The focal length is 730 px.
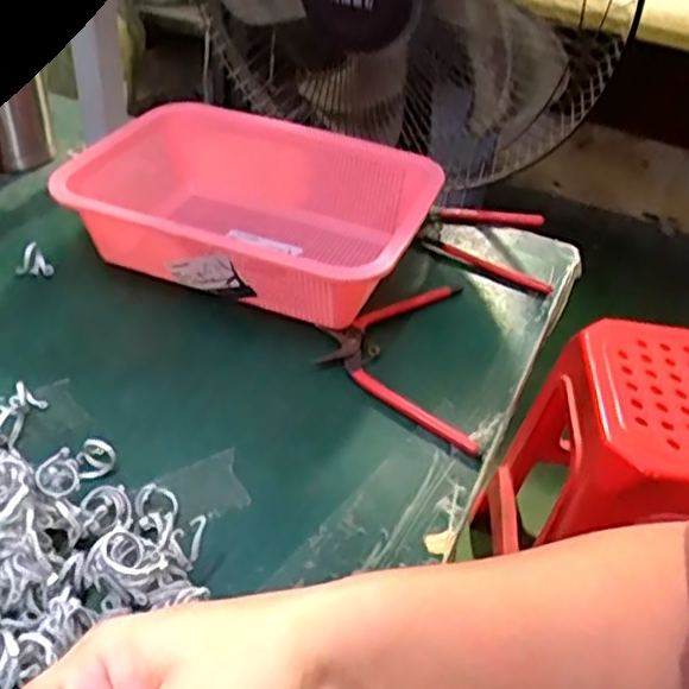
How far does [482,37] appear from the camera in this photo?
567 millimetres

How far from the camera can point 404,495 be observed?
0.433 meters

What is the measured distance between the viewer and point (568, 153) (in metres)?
1.957

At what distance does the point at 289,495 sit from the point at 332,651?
0.181 meters

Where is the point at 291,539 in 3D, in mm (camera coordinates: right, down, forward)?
(-29, 108, 405)

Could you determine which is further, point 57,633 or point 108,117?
point 108,117

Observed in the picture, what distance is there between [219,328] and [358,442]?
140mm

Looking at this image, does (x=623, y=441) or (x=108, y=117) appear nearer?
(x=108, y=117)

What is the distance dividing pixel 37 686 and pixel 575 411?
0.815 metres

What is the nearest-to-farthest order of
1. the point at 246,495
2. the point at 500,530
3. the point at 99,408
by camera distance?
the point at 246,495
the point at 99,408
the point at 500,530

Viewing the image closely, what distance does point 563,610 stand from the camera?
0.940ft

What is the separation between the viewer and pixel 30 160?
0.697 m

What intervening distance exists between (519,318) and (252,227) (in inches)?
9.80

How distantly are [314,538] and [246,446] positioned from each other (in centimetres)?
7.5

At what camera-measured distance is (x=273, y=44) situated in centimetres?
70.5

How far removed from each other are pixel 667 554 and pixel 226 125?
49.6 cm

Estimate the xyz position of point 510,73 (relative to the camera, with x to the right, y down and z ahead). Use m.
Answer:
(0.128, -0.210, 0.565)

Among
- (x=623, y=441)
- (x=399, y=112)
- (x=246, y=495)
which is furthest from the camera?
(x=623, y=441)

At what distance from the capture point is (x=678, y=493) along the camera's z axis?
0.803 m

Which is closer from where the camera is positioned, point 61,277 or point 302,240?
point 61,277

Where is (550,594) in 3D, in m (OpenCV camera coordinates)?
(0.081, 0.099, 0.289)

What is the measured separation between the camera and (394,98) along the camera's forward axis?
0.608 meters

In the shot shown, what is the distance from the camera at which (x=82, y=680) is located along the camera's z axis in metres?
0.233
